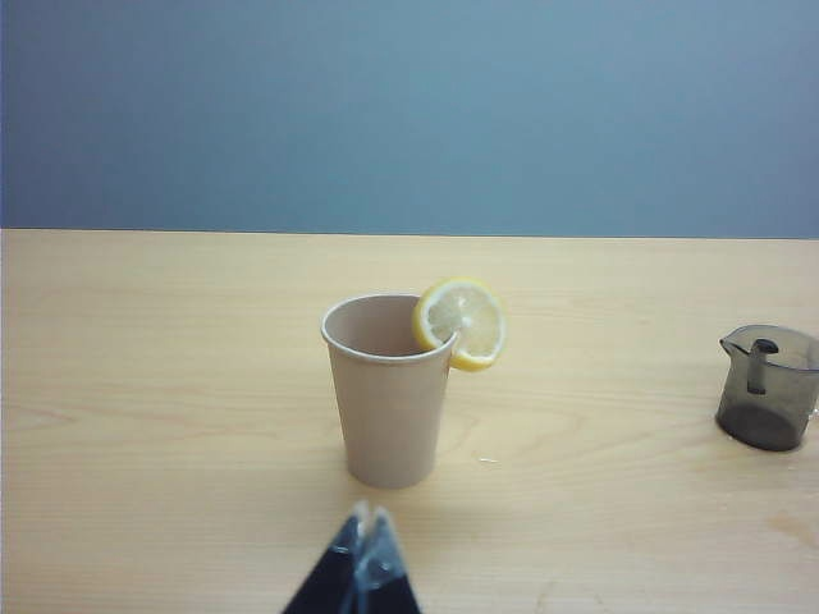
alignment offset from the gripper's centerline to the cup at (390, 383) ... 0.007 m to the left; 0.094 m down
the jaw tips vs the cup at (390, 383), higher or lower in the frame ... lower
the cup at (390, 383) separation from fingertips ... 0.195 m
